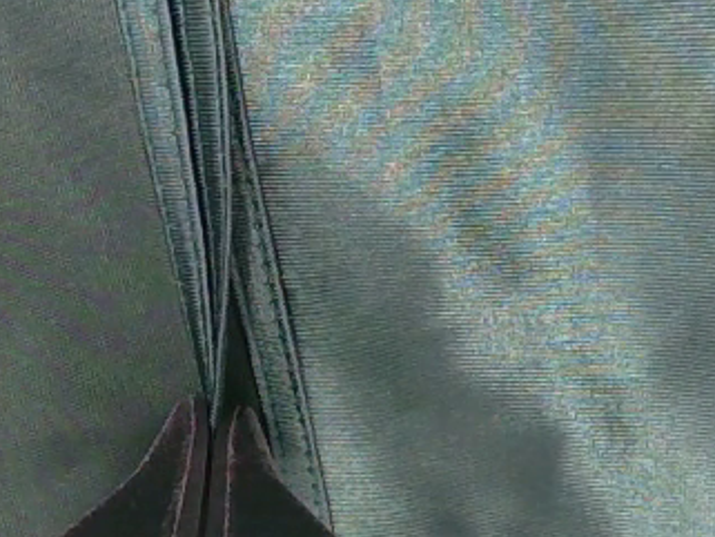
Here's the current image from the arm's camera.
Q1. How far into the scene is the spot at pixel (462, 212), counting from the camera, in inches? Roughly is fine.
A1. 5 in

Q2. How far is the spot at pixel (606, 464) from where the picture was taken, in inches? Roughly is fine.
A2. 6 in

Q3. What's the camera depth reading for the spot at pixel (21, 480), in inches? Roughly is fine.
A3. 6 in

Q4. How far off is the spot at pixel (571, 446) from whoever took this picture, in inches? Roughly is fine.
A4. 6 in

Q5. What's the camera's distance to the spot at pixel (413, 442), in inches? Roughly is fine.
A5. 6 in

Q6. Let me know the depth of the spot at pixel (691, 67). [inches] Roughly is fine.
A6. 5 in

